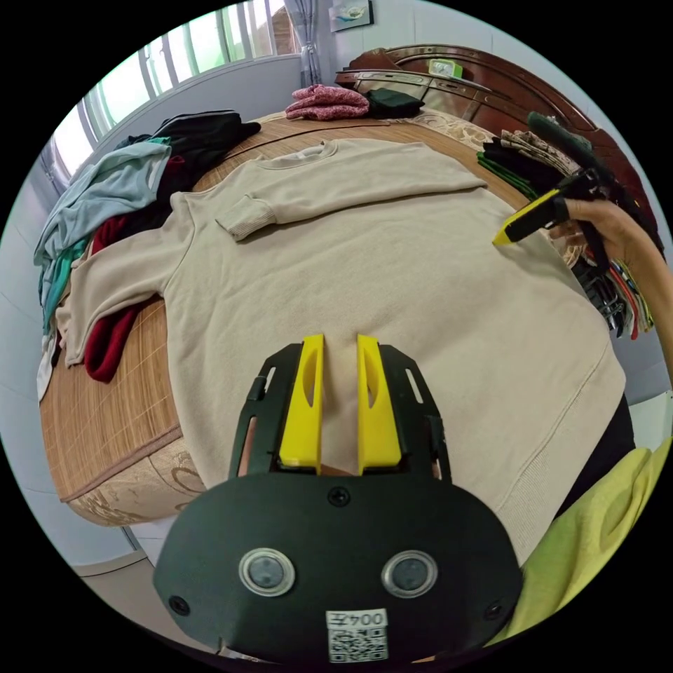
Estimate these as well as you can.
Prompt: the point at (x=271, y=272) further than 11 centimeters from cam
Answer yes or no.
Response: Yes.

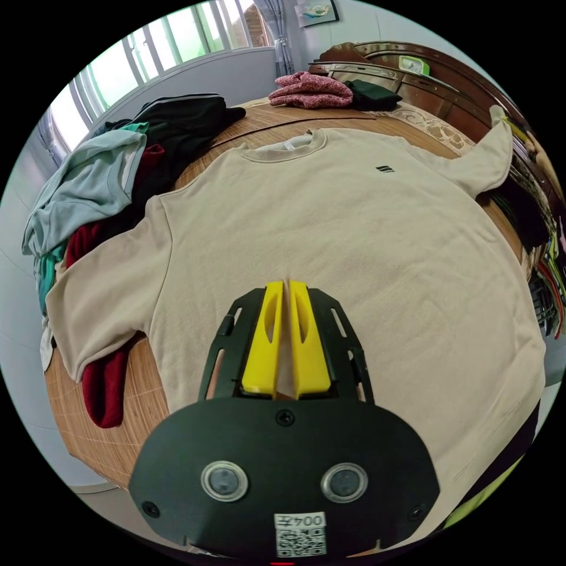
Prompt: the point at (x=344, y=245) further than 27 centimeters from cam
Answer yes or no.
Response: No.

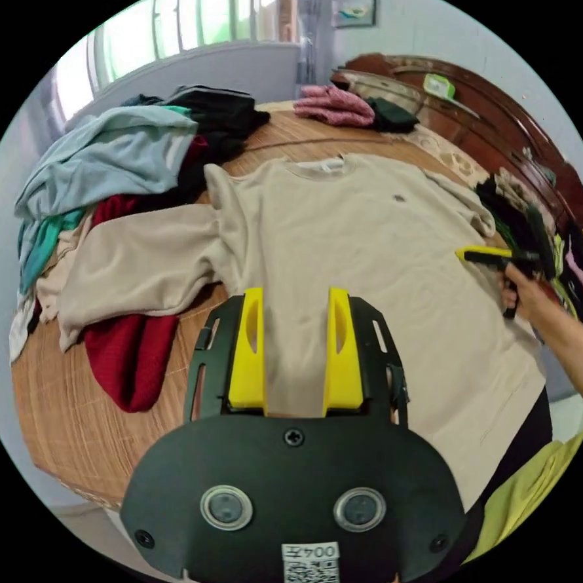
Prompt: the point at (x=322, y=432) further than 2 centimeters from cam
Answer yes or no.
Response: Yes.

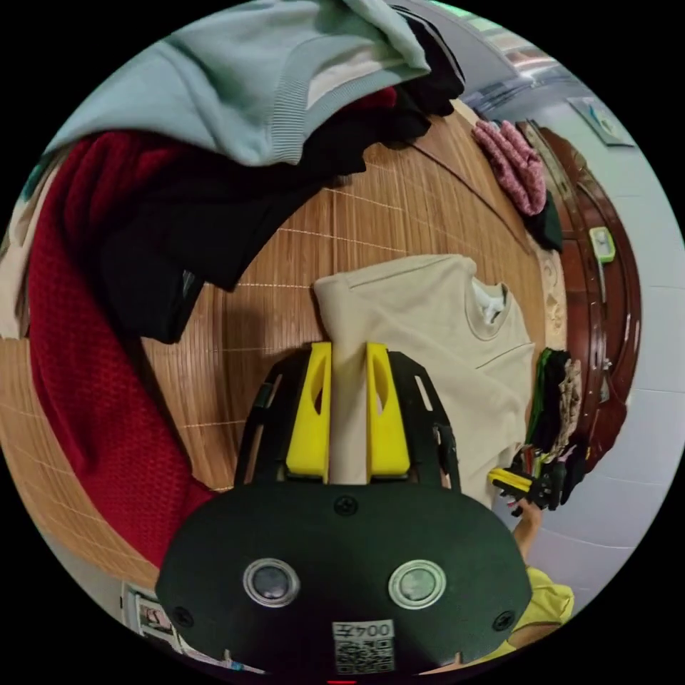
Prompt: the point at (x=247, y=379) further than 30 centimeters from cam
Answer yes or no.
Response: No.

